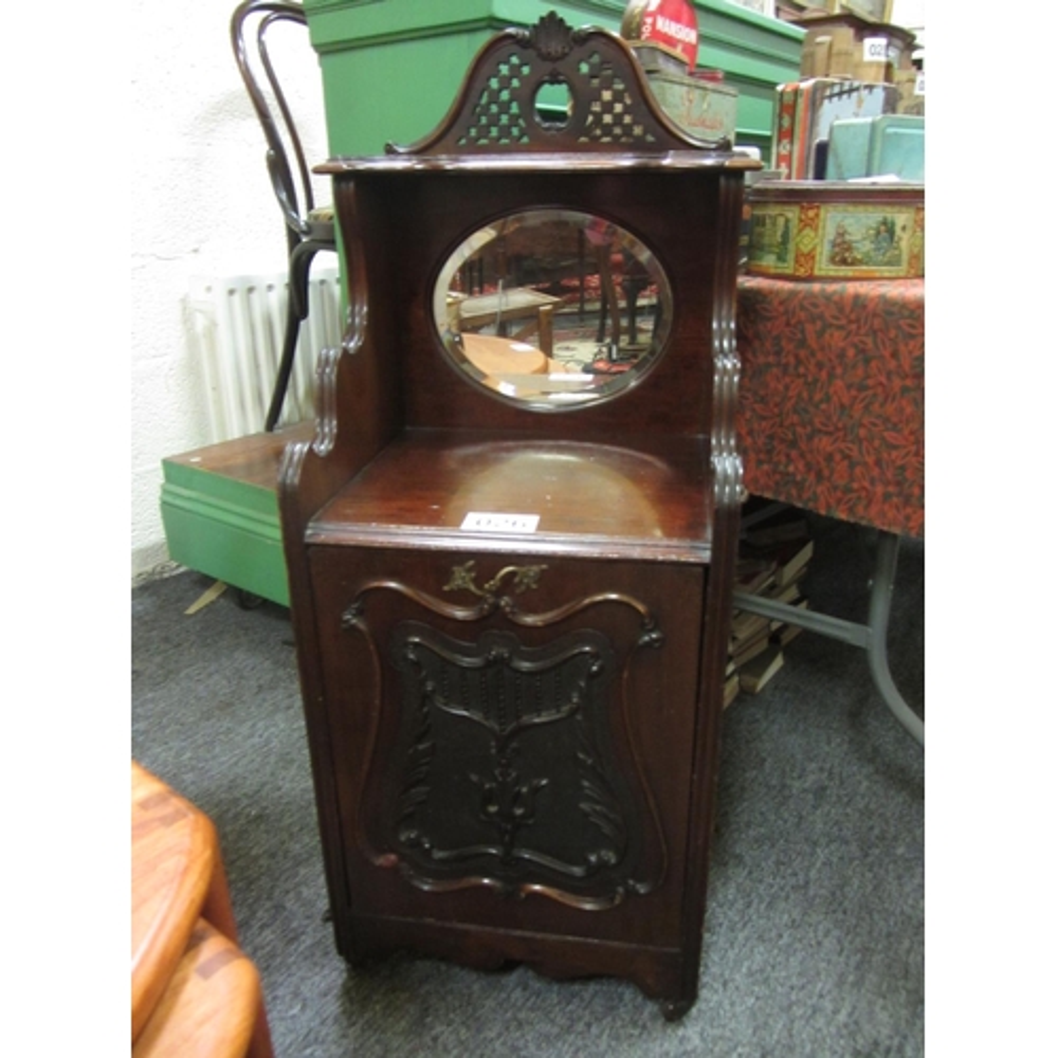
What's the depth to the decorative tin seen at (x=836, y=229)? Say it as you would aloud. one hundred twenty-four centimetres
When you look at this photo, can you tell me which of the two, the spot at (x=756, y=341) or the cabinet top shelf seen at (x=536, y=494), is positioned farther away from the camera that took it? the spot at (x=756, y=341)
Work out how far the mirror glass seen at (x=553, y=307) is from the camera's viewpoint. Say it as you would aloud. one hundred twenty-one centimetres
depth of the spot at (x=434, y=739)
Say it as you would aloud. one hundred twelve centimetres
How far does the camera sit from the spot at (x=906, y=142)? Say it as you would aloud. one hundred twenty-eight centimetres
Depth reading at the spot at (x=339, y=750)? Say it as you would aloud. one hundred fourteen centimetres
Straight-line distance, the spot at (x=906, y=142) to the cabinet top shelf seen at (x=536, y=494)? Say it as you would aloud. sixty centimetres
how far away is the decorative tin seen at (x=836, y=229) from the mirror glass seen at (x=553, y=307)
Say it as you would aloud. thirty-three centimetres
